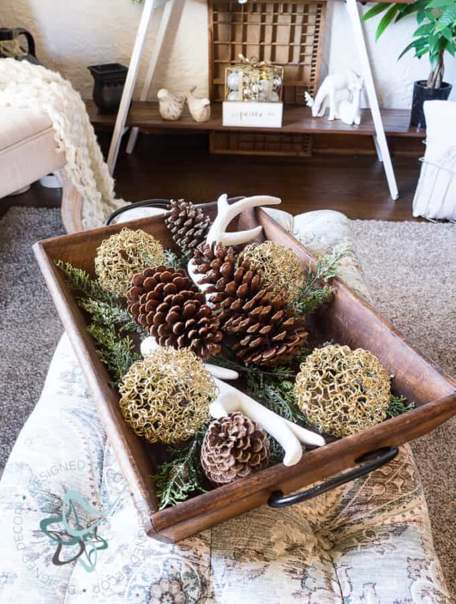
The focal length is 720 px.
(1) what length is the small pine cone located at [174, 311]
Report lengths in centimeters.
Solution: 12.4
(2) will need to grip the gold decorative sphere located at [167, 395], how wide is it
Report lengths in centimeters.
Solution: 9.6
